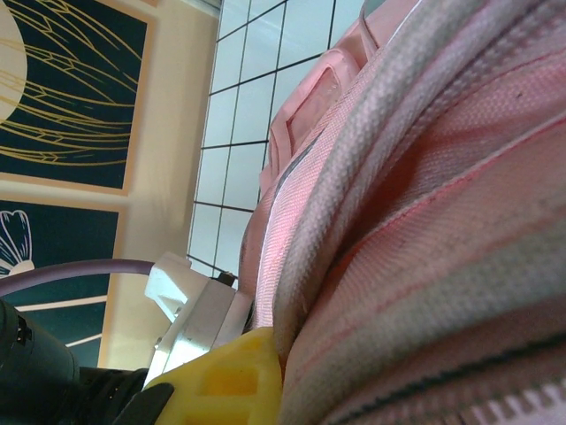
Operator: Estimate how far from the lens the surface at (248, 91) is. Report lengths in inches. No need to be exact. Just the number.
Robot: 21
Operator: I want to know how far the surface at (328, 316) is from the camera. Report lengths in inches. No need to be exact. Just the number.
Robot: 3
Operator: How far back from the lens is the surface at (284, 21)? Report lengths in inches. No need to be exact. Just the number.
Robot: 19
